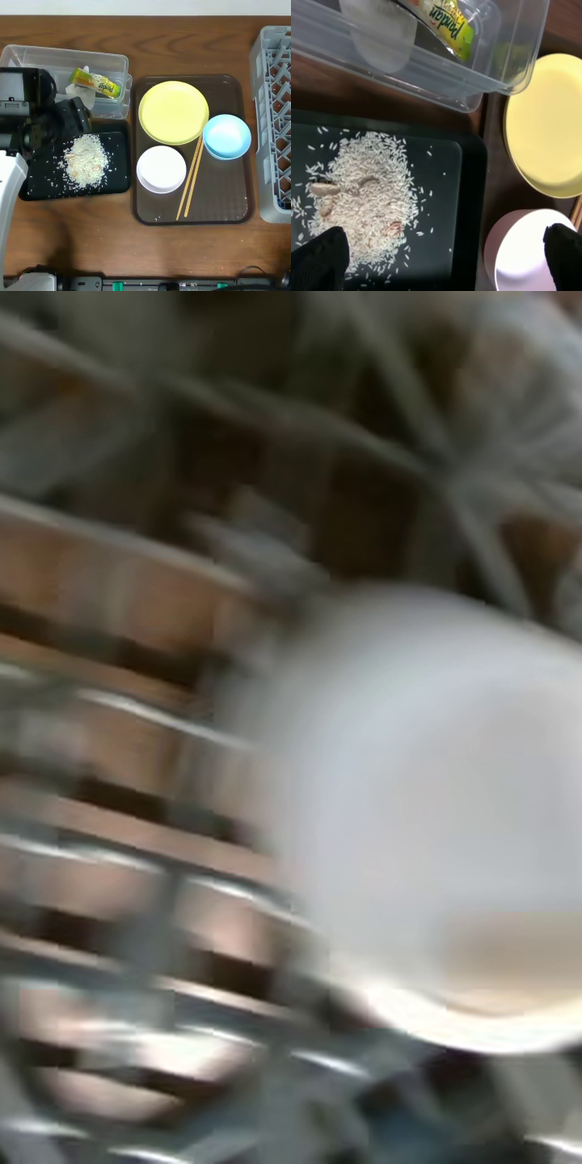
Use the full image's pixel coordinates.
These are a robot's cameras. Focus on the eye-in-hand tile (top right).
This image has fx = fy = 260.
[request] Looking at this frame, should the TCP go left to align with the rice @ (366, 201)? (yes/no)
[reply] yes
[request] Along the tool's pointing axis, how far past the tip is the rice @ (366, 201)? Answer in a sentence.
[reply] The axial distance from the jaws to the rice @ (366, 201) is 13.4 cm.
